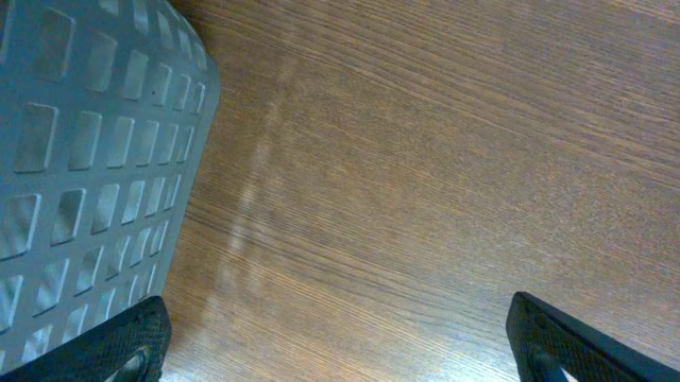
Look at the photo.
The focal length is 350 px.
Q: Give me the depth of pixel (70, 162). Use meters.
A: 0.151 meters
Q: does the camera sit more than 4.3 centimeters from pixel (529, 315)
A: yes
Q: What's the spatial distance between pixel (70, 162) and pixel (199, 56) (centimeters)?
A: 11.9 centimeters
